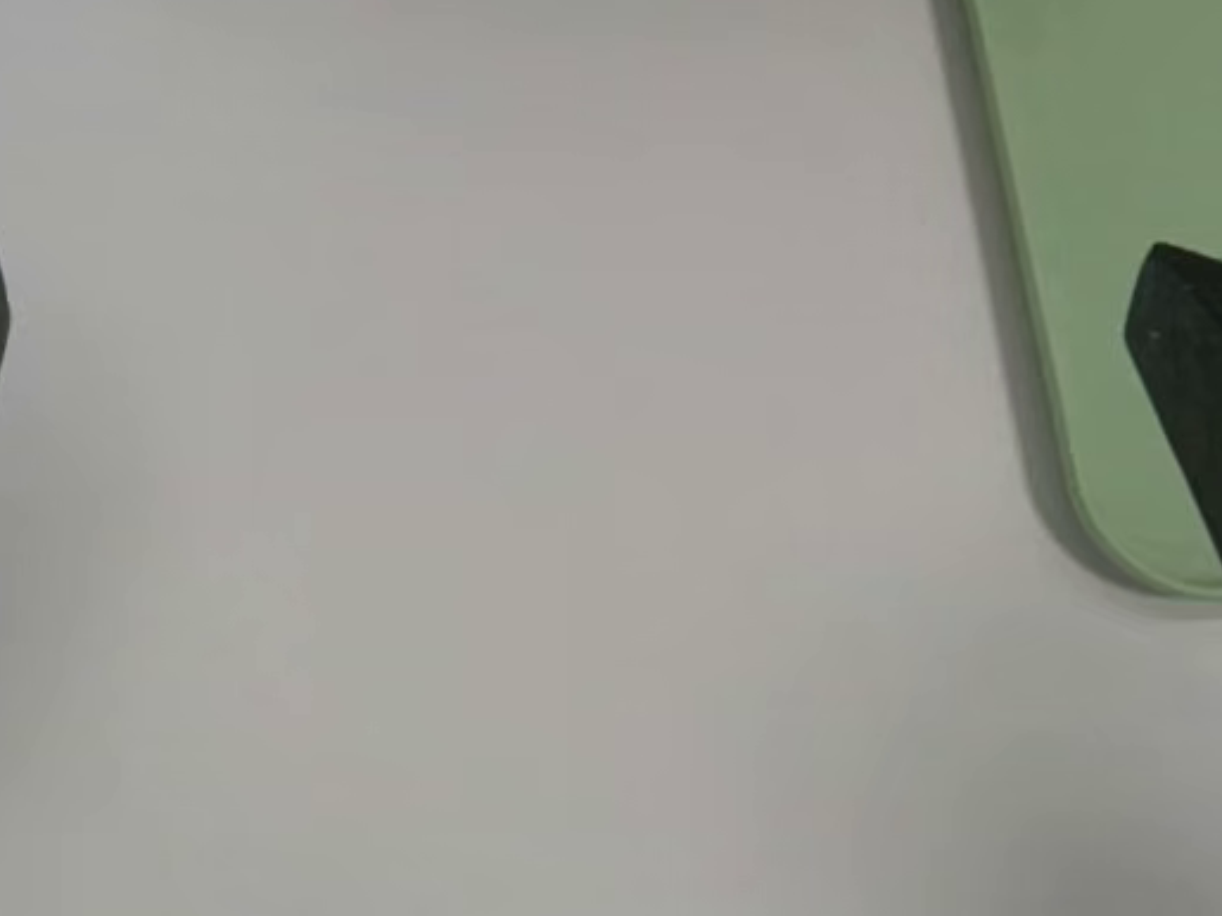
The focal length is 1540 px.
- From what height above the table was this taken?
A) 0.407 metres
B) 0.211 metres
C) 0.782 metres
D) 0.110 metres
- A
